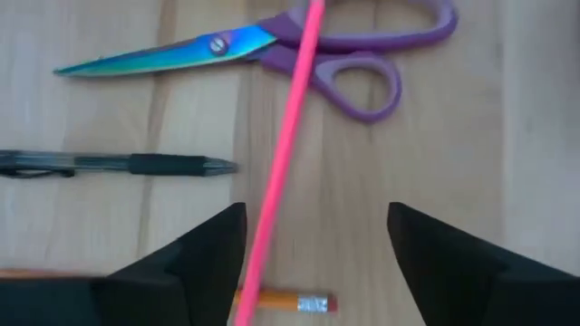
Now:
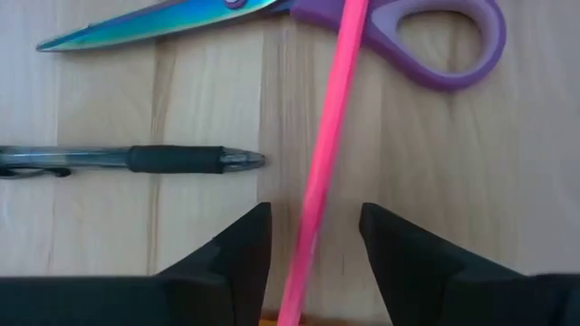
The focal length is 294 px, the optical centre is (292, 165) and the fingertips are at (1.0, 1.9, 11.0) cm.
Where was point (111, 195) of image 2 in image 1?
[111, 192]
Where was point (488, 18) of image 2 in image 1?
[390, 76]
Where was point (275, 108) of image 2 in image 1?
[246, 129]
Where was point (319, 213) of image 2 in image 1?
[275, 209]
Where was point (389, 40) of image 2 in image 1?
[327, 86]
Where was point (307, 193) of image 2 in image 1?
[267, 194]
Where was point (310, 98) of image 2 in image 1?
[272, 123]
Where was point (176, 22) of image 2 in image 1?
[170, 62]
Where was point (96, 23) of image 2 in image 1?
[107, 57]
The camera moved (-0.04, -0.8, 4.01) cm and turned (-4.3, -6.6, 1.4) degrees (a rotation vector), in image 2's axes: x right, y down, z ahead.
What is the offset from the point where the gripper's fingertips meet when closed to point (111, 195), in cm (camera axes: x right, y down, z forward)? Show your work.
Match in image 1: (111, 192)
Lens distortion: small
Corrected for the turn = (111, 192) rotated by (4.3, 6.6, -1.4) degrees = (156, 173)
Parallax in x = 156 − 111 = 45 px
Pixels from centre = 156 − 292 = -136 px
Depth = (focal length × move right − pixels from centre × move ahead) ÷ parallax = (294 × (-0.04) − (-136) × 4.01) ÷ 45 = (-11.76 − (-545.36)) ÷ 45 = 533.6 ÷ 45 = 11.9 cm
Right of the camera = (x − centre x) × depth ÷ focal length = (111 − 292) × 11.9 ÷ 294 = -7.3 cm
Down from the camera = (y − centre y) × depth ÷ focal length = (195 − 165) × 11.9 ÷ 294 = 1.2 cm
From the fingertips = (right, down, depth) − fingertips = (-7.3, 1.2, 11.9) − (1.0, 1.9, 11.0) = (-8.3, -0.7, 0.9) cm
Between the fingers? no
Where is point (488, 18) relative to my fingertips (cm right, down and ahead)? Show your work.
Match in image 1: (390, 76)
Lens distortion: small
Corrected for the turn = (390, 76) rotated by (4.3, 6.6, -1.4) degrees = (430, 43)
Parallax in x = 430 − 488 = -58 px
Pixels from centre = 430 − 292 = 138 px
Depth = (focal length × move right − pixels from centre × move ahead) ÷ parallax = (294 × (-0.04) − 138 × 4.01) ÷ (-58) = (-11.76 − 553.38) ÷ (-58) = -565.14 ÷ (-58) = 9.7 cm
Right of the camera = (x − centre x) × depth ÷ focal length = (488 − 292) × 9.7 ÷ 294 = 6.5 cm
Down from the camera = (y − centre y) × depth ÷ focal length = (18 − 165) × 9.7 ÷ 294 = -4.8 cm
From the fingertips = (right, down, depth) − fingertips = (6.5, -4.8, 9.7) − (1.0, 1.9, 11.0) = (5.5, -6.7, -1.3) cm
Between the fingers? no
